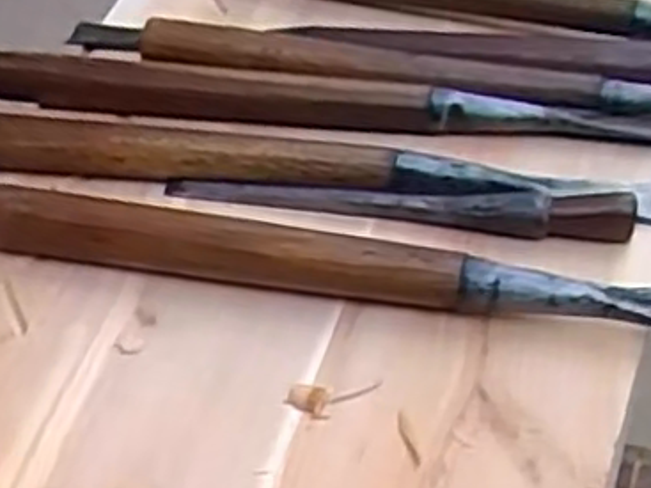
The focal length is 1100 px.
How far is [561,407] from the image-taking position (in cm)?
27.9

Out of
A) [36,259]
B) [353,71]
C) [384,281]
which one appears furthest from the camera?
[353,71]

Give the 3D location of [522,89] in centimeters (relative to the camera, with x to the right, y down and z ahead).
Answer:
(6.5, -5.1, 36.7)

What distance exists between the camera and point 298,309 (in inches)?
12.41

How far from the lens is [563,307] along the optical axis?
0.970 feet

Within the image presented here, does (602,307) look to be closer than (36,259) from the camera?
Yes

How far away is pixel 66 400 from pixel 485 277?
11.7cm

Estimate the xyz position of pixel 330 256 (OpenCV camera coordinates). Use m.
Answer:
(0.002, 0.004, 0.307)

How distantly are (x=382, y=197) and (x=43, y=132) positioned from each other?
0.111m

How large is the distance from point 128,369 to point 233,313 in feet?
0.112

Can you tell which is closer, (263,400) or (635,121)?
(263,400)

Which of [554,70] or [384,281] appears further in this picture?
[554,70]

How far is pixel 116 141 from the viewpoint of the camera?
350 millimetres

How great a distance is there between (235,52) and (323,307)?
11.5 cm

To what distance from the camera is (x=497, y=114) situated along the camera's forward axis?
1.190ft

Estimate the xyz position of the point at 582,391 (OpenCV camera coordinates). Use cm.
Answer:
(6.7, 3.8, 28.2)

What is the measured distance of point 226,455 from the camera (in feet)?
0.909

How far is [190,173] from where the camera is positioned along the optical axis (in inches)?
13.93

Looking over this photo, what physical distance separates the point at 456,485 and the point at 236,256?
0.301 ft

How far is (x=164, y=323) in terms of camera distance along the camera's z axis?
0.316 metres

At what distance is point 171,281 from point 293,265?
1.59 inches

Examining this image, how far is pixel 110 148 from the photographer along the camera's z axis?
1.154 ft

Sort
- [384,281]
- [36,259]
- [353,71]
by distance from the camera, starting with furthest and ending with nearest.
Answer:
1. [353,71]
2. [36,259]
3. [384,281]
